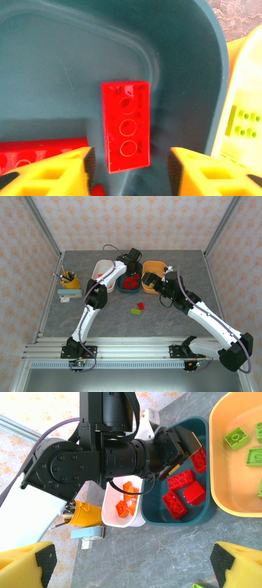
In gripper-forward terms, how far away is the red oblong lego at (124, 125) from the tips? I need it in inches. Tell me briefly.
1.3 inches.
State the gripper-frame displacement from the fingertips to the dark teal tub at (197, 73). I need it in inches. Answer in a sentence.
It's 1.7 inches to the right, 1.3 inches up and 1.5 inches forward.
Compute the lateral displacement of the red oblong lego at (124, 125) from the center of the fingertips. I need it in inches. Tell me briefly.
From here, 0.2 inches to the left.
